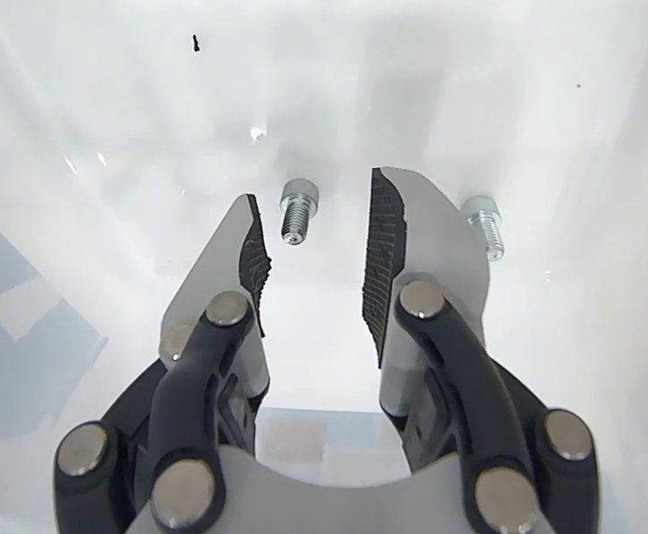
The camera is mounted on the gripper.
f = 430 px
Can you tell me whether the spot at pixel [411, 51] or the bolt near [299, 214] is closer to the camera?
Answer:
spot at pixel [411, 51]
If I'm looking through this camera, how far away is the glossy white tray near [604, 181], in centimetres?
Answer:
12.7
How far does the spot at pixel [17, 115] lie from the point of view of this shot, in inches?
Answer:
5.1
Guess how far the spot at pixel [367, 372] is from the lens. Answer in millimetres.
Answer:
243
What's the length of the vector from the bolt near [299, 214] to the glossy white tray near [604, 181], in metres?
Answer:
0.099
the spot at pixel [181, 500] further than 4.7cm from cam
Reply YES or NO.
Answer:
YES
